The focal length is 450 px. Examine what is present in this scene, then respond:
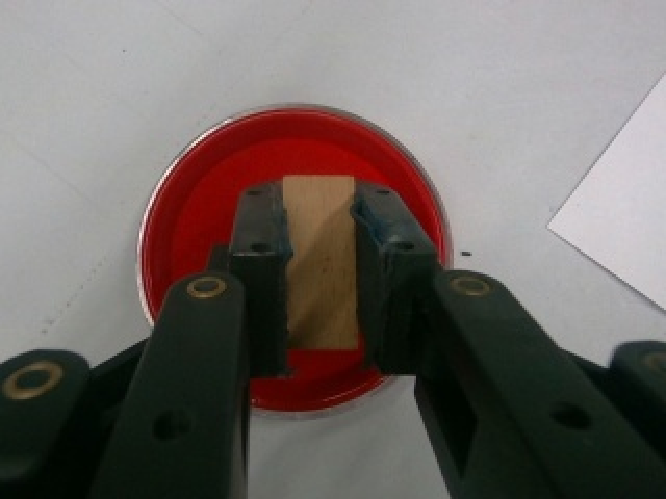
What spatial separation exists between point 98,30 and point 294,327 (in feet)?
0.356

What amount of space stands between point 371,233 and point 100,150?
8.7cm

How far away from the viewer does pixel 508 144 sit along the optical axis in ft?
0.431

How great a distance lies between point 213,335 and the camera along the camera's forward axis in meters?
0.064

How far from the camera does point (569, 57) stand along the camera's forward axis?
0.134 meters

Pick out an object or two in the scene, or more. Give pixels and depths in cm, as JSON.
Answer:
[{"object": "small wooden stamp block", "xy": [323, 258], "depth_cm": 10.0}]

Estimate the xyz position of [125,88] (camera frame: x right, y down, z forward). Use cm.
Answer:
(-6.2, -4.8, 12.9)

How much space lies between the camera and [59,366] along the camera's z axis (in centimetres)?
5.9

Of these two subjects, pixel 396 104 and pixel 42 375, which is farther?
pixel 396 104

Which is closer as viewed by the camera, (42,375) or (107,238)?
(42,375)

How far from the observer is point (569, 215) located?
0.426 feet

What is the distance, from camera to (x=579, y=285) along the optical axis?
0.421 ft

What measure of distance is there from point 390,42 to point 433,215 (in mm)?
56

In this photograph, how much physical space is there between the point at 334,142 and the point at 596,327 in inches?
3.39

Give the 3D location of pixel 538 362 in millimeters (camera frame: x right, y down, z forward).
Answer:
(27, 15, 63)

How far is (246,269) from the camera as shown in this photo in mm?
80

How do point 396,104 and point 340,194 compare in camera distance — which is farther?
point 396,104

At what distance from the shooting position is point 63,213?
0.124 metres
